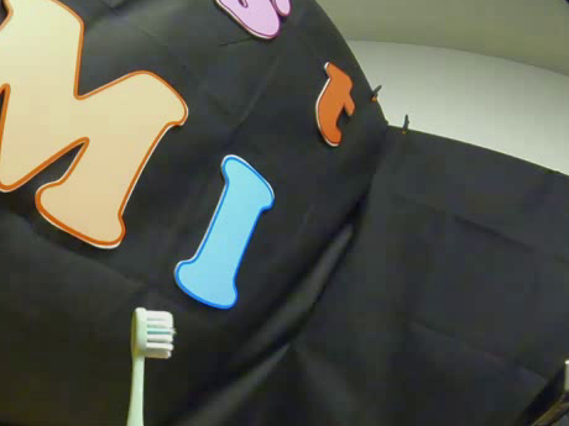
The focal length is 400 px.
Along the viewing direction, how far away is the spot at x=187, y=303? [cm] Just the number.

64.1

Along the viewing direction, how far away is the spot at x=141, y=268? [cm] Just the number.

56.6

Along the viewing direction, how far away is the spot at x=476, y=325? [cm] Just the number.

80.5

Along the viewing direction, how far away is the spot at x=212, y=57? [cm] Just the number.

66.0

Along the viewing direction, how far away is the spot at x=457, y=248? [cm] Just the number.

93.9

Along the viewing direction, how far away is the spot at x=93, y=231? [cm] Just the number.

49.2

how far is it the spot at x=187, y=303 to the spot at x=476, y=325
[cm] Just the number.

64.8

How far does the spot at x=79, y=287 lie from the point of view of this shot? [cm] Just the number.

47.9

